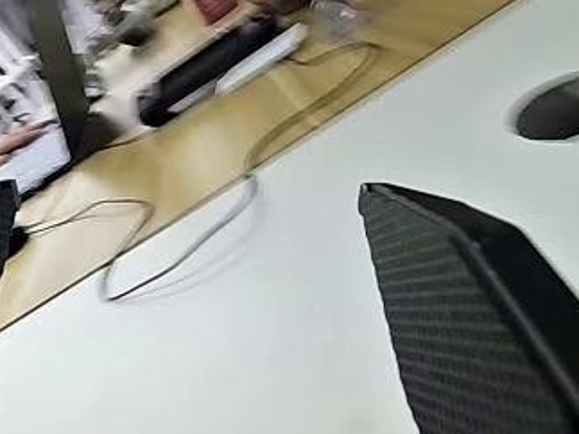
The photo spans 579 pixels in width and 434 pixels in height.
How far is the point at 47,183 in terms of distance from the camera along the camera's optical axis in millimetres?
717

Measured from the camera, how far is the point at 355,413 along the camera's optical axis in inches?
7.73

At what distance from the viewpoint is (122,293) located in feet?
1.153

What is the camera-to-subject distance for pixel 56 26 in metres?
0.752

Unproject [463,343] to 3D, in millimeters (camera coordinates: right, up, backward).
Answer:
(21, -15, -73)

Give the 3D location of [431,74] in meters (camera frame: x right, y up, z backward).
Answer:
(0.089, 0.091, -0.357)

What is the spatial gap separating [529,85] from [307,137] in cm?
14.3

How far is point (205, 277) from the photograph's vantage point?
313 millimetres

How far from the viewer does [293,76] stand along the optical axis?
51.0cm

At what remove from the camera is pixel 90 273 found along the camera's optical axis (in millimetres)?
406

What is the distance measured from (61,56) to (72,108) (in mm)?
85

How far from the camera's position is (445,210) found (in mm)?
81

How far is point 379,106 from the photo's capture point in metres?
0.362

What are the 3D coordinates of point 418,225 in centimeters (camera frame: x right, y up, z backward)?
(1.8, -0.1, -8.2)

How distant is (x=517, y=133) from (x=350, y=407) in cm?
14.9
